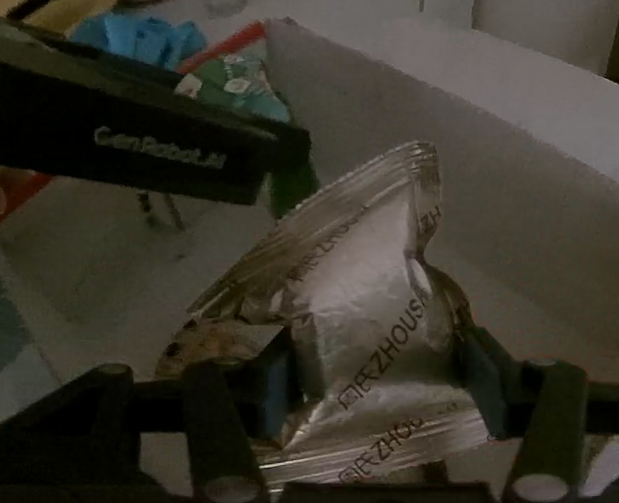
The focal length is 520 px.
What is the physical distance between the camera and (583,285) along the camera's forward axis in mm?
241

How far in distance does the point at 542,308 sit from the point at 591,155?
14.5 cm

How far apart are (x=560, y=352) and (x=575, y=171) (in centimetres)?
10.9

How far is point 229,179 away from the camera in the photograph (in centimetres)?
13.7

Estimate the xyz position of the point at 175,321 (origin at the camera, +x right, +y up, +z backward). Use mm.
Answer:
(-81, -42, -306)

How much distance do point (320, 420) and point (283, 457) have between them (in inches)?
0.51

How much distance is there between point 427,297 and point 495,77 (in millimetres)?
342

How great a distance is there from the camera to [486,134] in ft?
0.766

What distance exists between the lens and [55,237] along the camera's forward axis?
0.874ft

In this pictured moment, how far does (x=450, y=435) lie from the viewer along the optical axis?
0.131 m

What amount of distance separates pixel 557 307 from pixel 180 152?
0.229 meters

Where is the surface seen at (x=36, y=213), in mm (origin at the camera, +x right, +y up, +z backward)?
(-144, 17, -248)

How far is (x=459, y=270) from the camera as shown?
0.301 m

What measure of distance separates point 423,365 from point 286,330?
1.37 inches

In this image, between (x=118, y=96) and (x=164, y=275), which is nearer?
(x=118, y=96)

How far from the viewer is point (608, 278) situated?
0.224m

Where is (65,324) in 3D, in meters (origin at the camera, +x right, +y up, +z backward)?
(-0.155, -0.047, -0.305)

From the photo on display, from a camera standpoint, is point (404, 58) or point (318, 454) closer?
point (318, 454)

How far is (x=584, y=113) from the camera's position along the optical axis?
1.212 ft

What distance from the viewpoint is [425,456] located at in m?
0.131

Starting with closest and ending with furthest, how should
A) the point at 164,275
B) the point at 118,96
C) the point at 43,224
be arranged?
1. the point at 118,96
2. the point at 43,224
3. the point at 164,275

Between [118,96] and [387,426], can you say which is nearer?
[118,96]

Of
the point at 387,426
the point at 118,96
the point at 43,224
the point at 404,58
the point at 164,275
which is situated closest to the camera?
the point at 118,96
